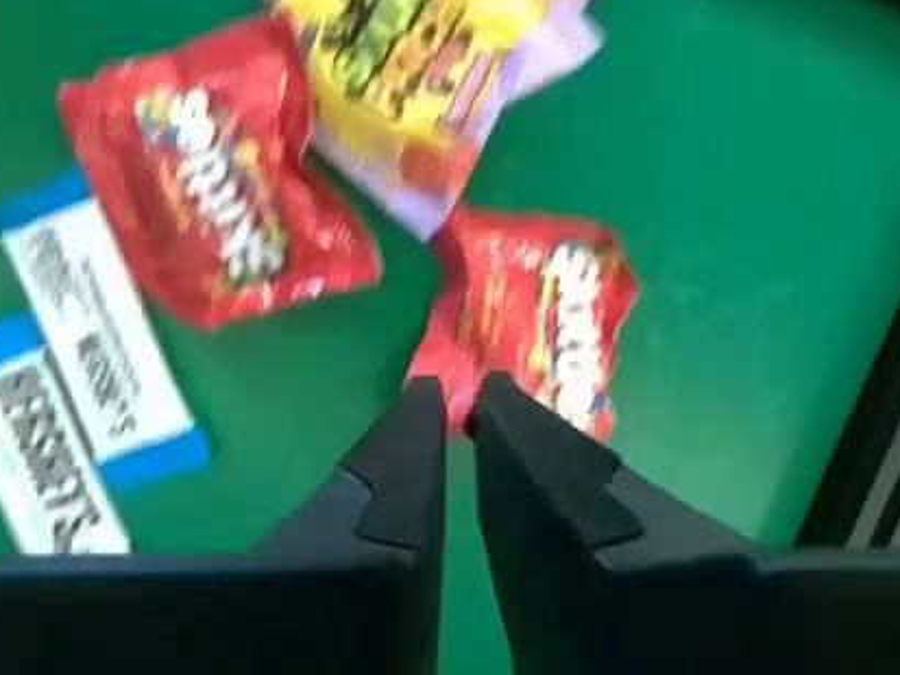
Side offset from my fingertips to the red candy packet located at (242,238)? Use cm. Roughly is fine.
It's 5 centimeters left.
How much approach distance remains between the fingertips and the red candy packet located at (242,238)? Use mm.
97 millimeters from the fingertips.
